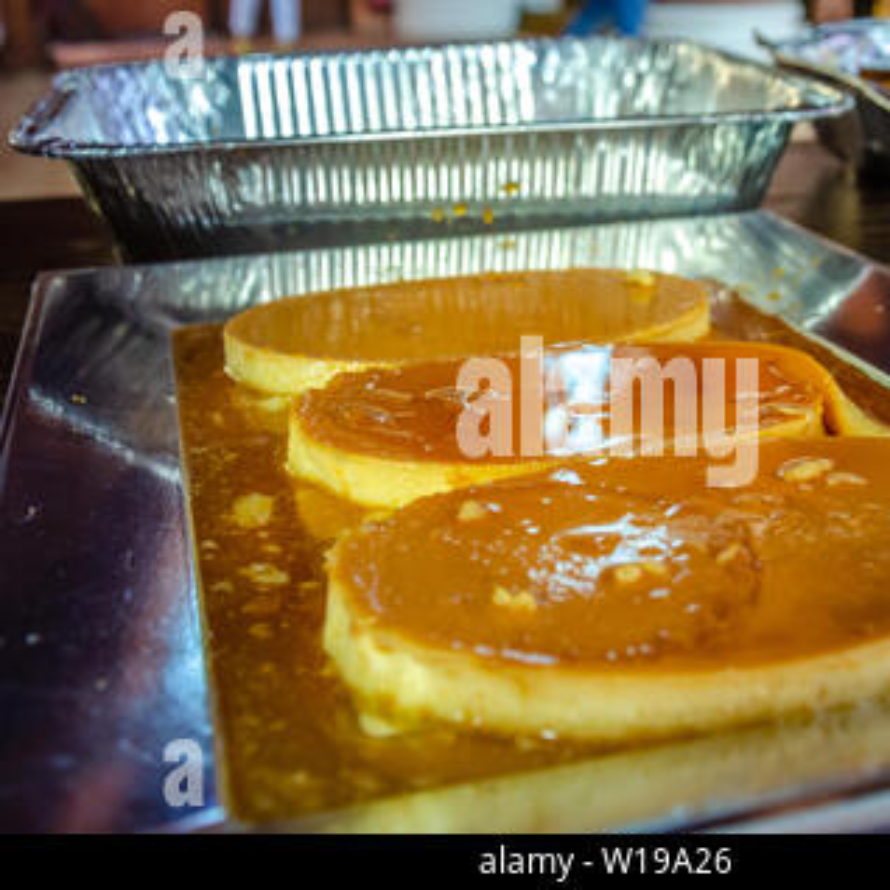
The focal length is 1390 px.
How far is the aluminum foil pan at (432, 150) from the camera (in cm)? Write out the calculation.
Edge pixels: (14, 150), (841, 92)
Actual size ≈ 34.8 cm
Apparent size = √((841 − 14)² + (150 − 92)²) = 829 px
Depth = focal length × actual size / apparent size = 1390 × 34.8 / 829 = 58.3 cm
